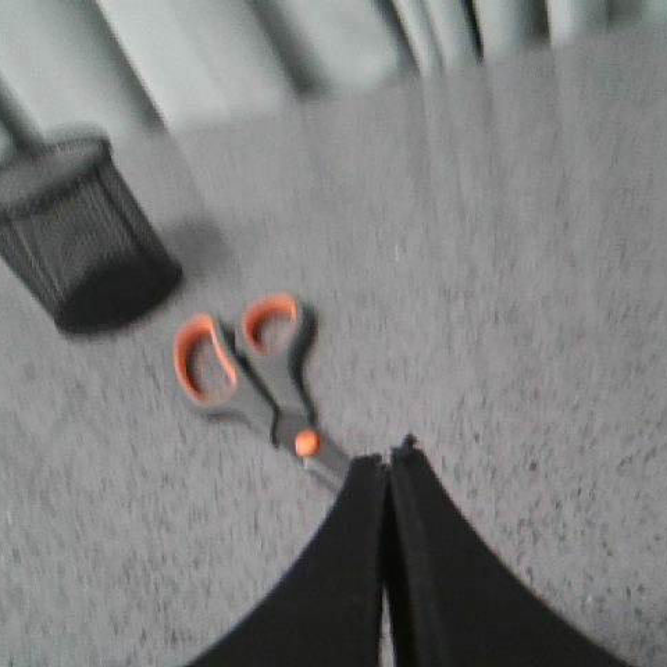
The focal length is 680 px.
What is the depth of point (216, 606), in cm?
25.4
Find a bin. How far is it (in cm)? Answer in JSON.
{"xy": [68, 234], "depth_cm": 37.7}
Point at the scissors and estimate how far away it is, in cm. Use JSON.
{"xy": [253, 373], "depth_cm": 33.6}
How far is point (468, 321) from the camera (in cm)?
33.1
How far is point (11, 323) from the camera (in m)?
0.442
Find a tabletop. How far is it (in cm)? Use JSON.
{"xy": [607, 305], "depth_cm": 31.4}
